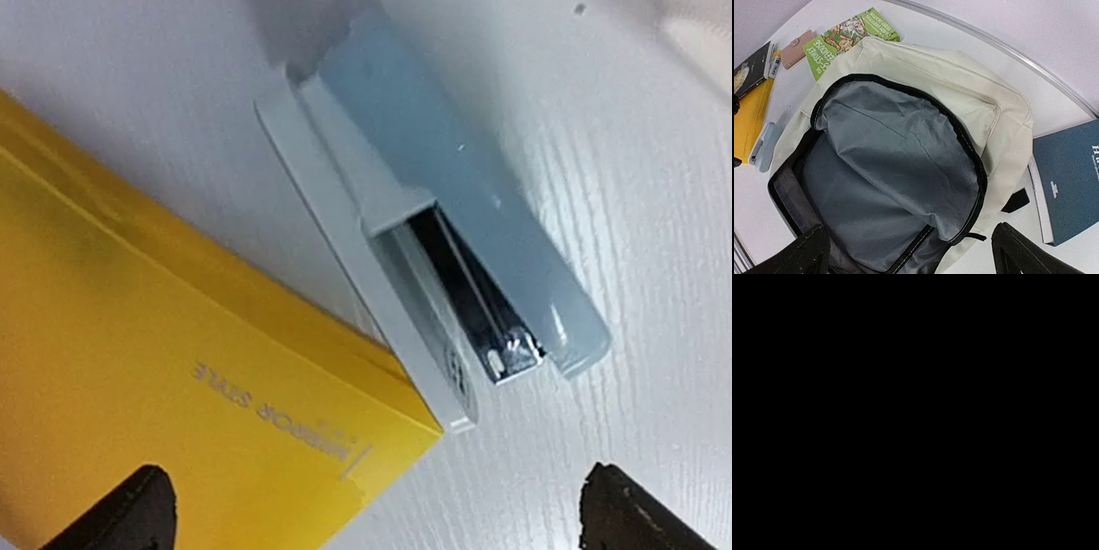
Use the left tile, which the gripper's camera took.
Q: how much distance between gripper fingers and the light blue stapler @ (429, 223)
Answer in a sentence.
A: The light blue stapler @ (429, 223) lies roughly 0.060 metres from the fingertips.
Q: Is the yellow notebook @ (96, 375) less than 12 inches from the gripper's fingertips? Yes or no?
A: Yes
